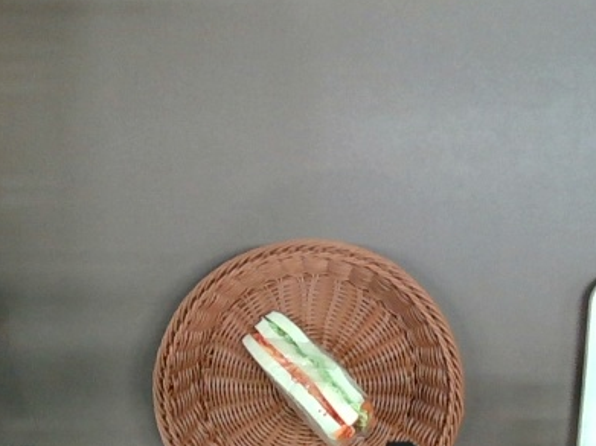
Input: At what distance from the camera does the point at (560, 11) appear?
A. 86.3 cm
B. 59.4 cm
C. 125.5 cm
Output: B. 59.4 cm
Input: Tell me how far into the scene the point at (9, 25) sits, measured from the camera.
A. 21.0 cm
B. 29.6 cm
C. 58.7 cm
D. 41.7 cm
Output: C. 58.7 cm
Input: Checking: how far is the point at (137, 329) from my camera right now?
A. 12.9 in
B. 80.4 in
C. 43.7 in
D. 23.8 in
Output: D. 23.8 in
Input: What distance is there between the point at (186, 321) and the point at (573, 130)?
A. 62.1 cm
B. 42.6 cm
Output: B. 42.6 cm
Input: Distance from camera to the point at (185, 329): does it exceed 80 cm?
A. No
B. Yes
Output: A. No
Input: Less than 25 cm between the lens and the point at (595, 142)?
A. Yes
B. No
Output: B. No
